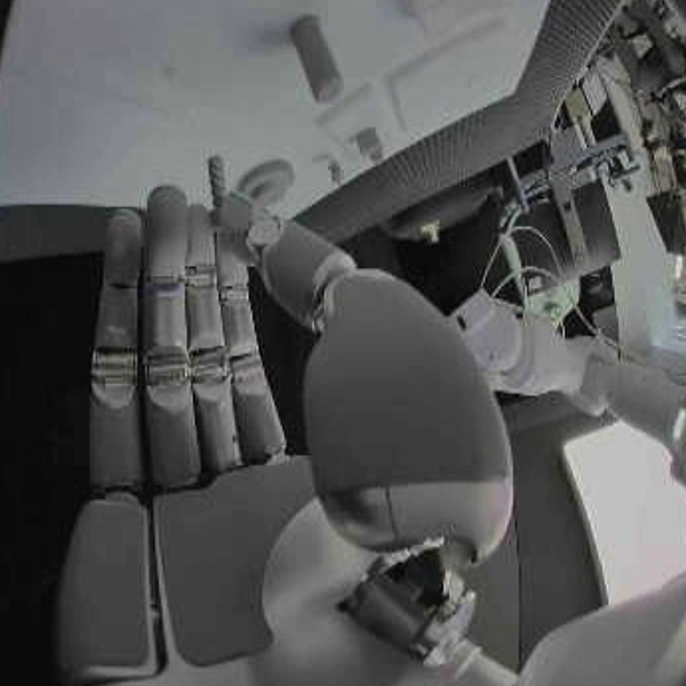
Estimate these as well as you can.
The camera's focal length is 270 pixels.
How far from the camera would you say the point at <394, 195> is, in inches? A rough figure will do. 22 in, roughly.
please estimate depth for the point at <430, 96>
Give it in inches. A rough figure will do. It's 9 in away.
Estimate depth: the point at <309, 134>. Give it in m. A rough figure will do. Looks like 0.21 m.
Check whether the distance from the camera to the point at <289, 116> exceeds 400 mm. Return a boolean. false
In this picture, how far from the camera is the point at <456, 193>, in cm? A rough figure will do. Its depth is about 126 cm.
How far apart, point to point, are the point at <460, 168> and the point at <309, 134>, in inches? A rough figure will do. It comes to 19 in.
